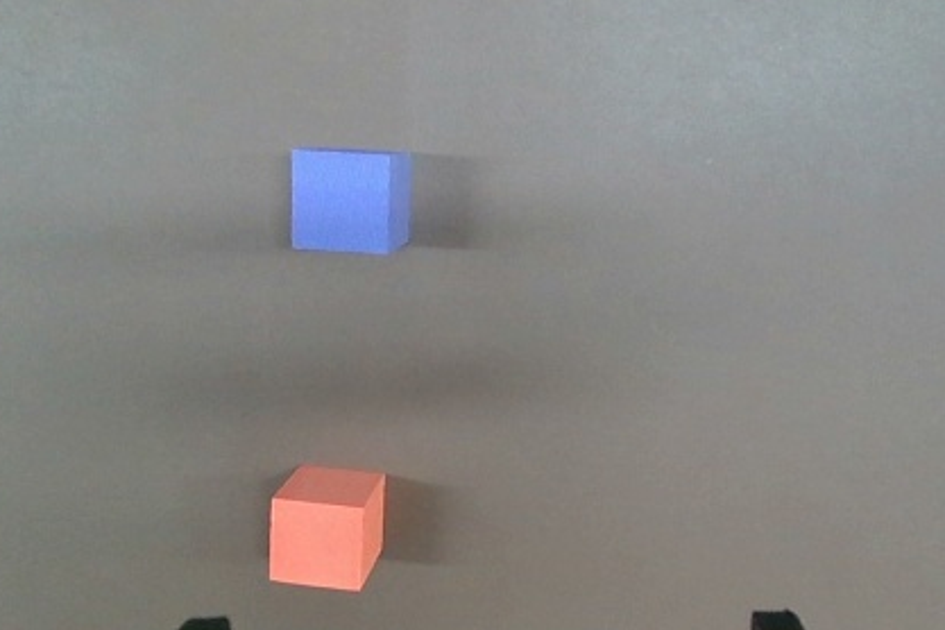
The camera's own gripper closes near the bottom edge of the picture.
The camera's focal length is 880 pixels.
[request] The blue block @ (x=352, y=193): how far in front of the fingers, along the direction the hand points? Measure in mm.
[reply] ~370 mm
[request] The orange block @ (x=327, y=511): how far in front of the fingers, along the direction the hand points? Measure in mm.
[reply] ~394 mm
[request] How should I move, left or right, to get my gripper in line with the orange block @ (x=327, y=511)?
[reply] Left
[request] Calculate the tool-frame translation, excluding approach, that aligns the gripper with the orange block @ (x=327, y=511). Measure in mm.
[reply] Left: 131 mm / down: 117 mm
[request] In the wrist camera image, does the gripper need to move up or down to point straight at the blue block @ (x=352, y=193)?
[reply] Up
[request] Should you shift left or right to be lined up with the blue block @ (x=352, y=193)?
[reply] Left
